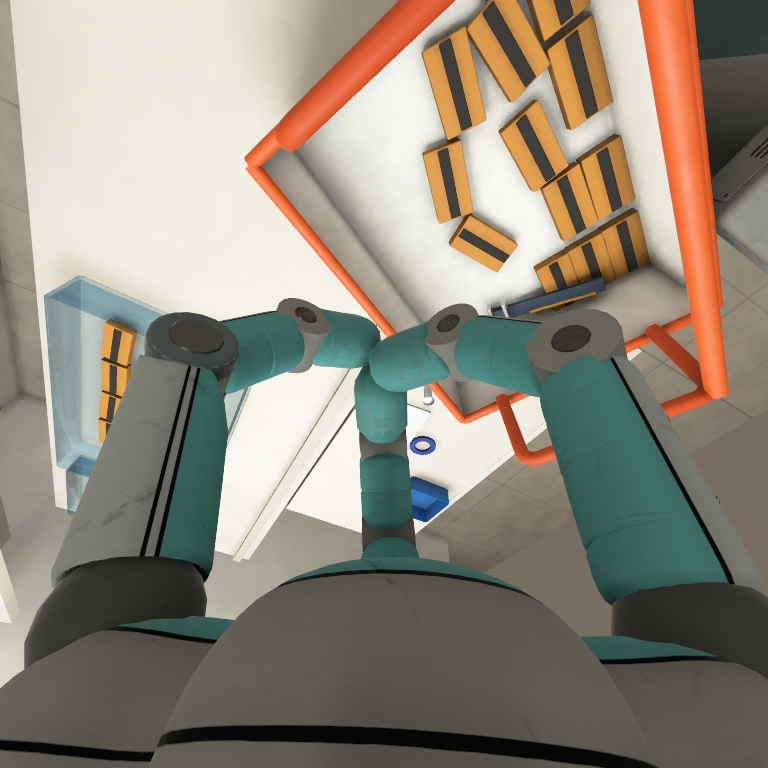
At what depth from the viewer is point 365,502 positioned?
151mm

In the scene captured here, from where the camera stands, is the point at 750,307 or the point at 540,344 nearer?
the point at 540,344

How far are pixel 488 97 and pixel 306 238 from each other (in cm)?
31.9

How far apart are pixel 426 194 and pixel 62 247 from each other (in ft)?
2.24

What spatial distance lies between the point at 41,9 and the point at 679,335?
201.8cm

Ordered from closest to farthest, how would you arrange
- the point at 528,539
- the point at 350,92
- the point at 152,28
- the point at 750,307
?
the point at 350,92 → the point at 152,28 → the point at 750,307 → the point at 528,539

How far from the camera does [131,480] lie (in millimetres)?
63

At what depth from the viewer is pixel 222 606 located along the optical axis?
174.8 cm

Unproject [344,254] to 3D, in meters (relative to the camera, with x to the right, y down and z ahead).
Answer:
(-0.055, -0.179, 0.500)

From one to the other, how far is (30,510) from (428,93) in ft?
7.36

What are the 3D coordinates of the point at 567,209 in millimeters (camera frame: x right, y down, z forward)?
(283, -269, 559)

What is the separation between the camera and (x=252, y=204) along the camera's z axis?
0.61 meters

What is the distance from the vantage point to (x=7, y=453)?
1743 millimetres

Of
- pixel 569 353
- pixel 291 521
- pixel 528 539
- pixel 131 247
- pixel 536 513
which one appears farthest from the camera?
pixel 528 539

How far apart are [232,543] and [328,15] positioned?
1.51m

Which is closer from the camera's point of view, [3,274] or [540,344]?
[540,344]

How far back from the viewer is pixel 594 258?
0.61 meters

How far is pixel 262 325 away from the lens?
111 mm

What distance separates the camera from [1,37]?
1.04 meters

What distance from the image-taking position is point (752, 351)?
1559 mm

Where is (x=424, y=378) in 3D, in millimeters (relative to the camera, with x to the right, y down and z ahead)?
(14, -2, 129)

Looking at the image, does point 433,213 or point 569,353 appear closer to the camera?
point 569,353
